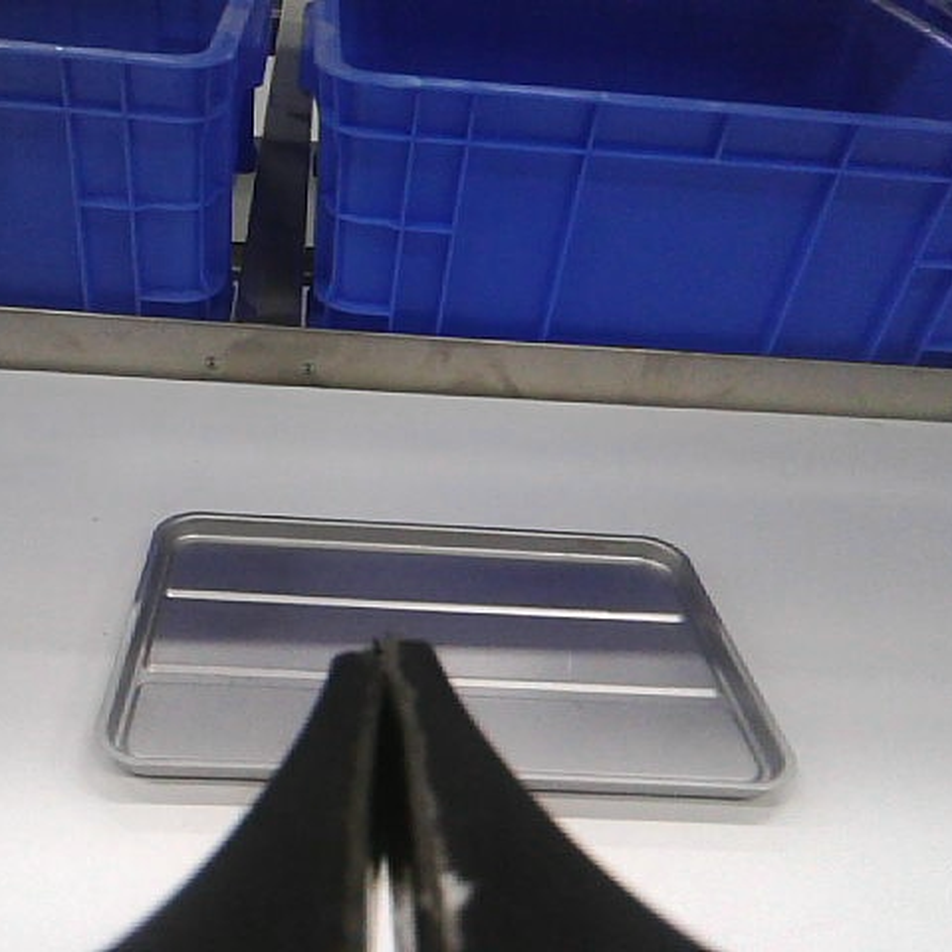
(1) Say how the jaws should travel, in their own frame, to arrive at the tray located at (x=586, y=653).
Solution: 8.2 centimetres right / 14.0 centimetres down / 23.9 centimetres forward.
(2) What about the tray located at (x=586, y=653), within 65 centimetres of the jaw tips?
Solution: Yep.
